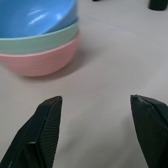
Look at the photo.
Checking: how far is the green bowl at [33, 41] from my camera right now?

~15.6 cm

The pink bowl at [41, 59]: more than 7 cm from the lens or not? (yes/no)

Yes

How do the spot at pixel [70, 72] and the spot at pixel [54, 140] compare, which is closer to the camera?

The spot at pixel [54, 140]

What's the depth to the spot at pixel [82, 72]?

~22.8 cm

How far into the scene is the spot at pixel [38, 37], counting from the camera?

~15.4 cm

